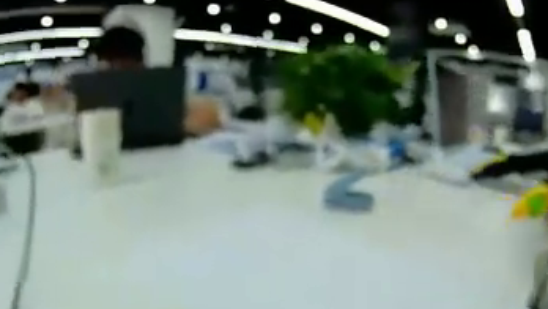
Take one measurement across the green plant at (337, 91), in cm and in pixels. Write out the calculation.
Physical span ≈ 27.0 cm
Edges: (282, 91), (399, 91)
Span in pixels = 399 − 282 = 117 px
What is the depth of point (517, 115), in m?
5.15
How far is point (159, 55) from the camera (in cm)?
522.2
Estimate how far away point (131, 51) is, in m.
1.05
